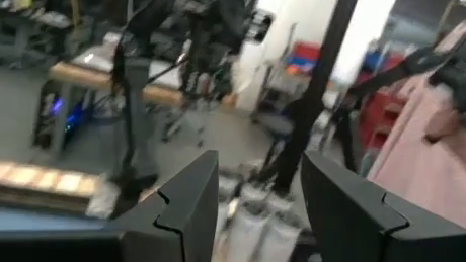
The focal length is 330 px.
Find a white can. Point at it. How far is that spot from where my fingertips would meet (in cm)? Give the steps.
Where the fingertips would meet: at (260, 165), depth ≈ 11.0 cm
White can: at (250, 217), depth ≈ 63.4 cm
Ahead = object depth − fingertip depth = 63.4 − 11.0 = 52.4 cm
Right of the fingertips ≈ 3.0 cm
Down from the fingertips ≈ 19.5 cm
Total distance = √(ahead² + right² + down²) = √(52.4² + 3.0² + 19.5²) = 56.0 cm
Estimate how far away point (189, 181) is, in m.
0.081
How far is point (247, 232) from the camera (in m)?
0.626
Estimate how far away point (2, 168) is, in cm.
77.2
